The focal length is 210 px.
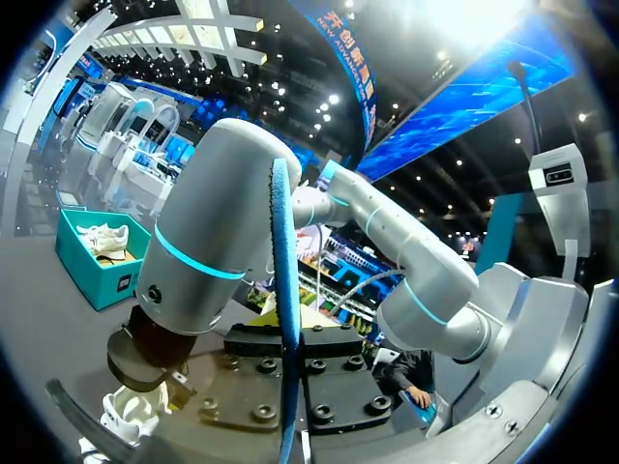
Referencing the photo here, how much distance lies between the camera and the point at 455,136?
2.842m

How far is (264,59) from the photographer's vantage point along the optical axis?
3547 millimetres

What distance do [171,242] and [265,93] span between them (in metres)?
6.694

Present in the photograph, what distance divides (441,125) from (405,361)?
3980 millimetres

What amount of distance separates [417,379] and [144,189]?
18.506 feet

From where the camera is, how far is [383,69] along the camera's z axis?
2954 mm

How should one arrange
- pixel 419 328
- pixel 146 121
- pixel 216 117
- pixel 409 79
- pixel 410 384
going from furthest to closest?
pixel 216 117
pixel 146 121
pixel 409 79
pixel 410 384
pixel 419 328

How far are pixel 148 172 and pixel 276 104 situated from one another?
425.3 centimetres

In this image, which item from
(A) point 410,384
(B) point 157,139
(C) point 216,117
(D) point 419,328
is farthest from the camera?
(C) point 216,117

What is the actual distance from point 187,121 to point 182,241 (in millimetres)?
7678

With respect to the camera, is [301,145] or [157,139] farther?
[301,145]

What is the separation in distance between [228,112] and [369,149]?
484.1 cm

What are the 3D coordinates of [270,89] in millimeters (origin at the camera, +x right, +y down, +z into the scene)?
(-947, -4186, 4938)

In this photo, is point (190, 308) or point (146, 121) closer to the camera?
point (190, 308)

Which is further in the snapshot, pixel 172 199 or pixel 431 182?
pixel 431 182

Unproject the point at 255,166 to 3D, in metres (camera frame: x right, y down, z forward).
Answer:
(-0.032, -0.045, 0.134)

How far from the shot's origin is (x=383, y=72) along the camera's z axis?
3.025 metres

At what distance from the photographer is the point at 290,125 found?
242.14 inches

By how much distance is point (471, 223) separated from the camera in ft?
15.998

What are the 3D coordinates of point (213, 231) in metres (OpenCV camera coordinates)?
(-0.062, 0.000, 0.134)

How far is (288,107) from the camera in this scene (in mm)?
5396

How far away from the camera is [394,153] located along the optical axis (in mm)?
4425

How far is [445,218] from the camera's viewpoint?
5659 millimetres
